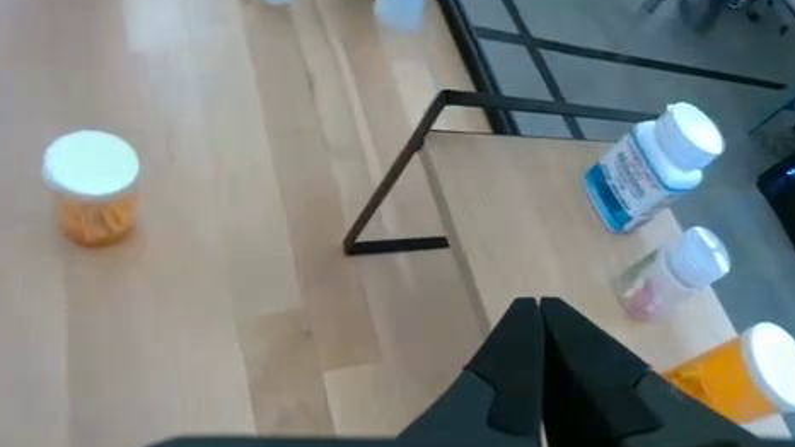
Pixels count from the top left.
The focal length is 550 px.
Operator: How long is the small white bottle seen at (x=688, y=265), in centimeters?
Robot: 6.8 centimeters.
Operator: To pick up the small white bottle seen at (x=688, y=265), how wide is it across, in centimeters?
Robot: 3.2 centimeters.
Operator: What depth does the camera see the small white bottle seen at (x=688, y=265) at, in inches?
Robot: 12.0 inches.
